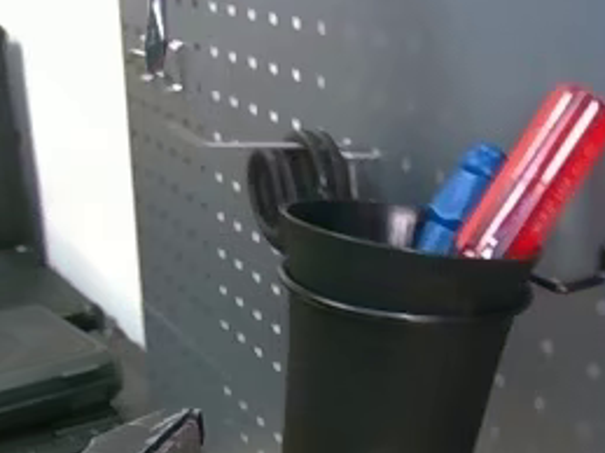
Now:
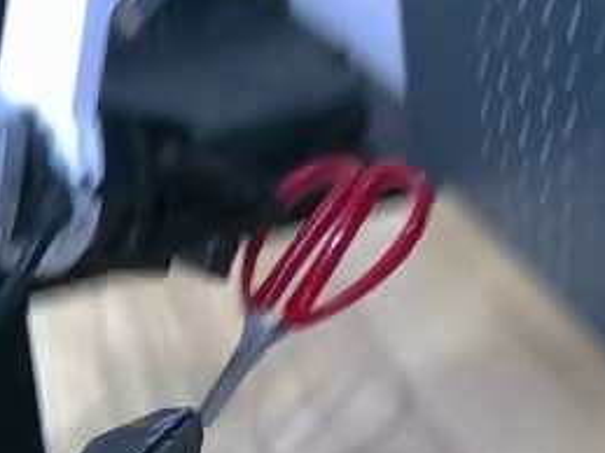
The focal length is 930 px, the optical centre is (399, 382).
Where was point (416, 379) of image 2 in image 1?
out of view
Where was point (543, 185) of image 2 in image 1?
out of view
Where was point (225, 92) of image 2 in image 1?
out of view
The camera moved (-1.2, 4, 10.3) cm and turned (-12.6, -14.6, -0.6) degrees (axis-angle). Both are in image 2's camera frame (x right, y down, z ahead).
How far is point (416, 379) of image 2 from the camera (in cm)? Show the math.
In image 1: out of view, so can't triangulate
Estimated depth ≈ 50.2 cm
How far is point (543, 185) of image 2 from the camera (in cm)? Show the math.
In image 1: out of view, so can't triangulate
Estimated depth ≈ 50.6 cm
